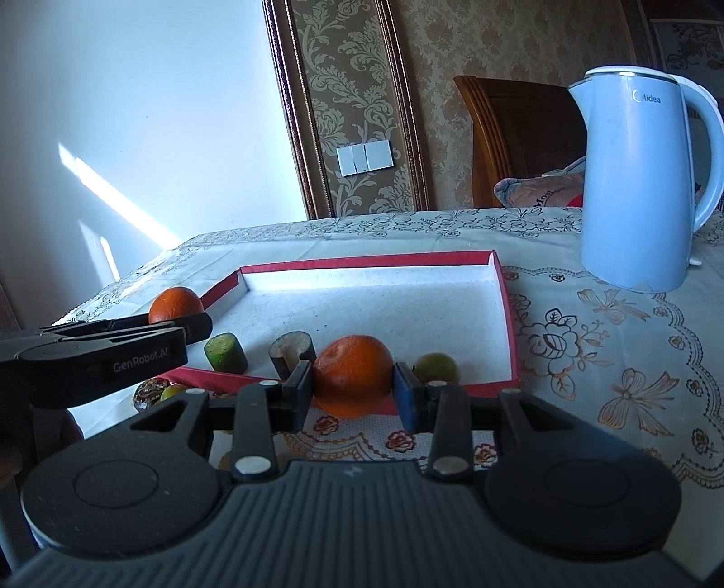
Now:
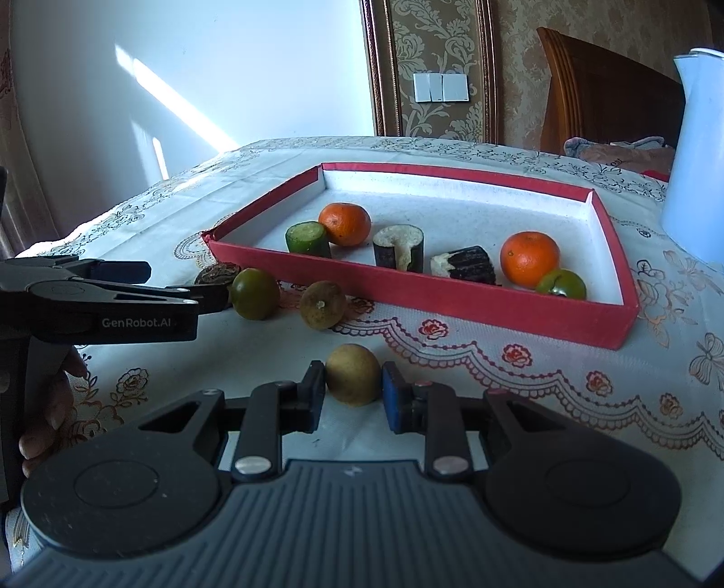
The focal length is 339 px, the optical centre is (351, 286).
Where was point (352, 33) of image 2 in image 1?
[274, 118]
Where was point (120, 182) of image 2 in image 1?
[76, 286]
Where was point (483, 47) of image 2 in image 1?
[401, 109]
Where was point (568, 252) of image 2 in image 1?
[467, 322]
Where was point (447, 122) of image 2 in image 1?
[376, 190]
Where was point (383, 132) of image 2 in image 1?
[314, 212]
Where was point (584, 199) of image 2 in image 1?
[486, 261]
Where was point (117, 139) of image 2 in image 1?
[68, 239]
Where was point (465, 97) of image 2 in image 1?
[389, 163]
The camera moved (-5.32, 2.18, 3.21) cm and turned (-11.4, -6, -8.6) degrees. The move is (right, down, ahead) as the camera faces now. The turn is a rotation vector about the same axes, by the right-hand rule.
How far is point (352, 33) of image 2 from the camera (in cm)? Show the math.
In image 1: (274, 118)
Lens distortion: too large to triangulate
Depth ≈ 76.6 cm
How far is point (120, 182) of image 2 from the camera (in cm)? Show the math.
In image 1: (76, 286)
Lens distortion: too large to triangulate
Depth ≈ 90.3 cm
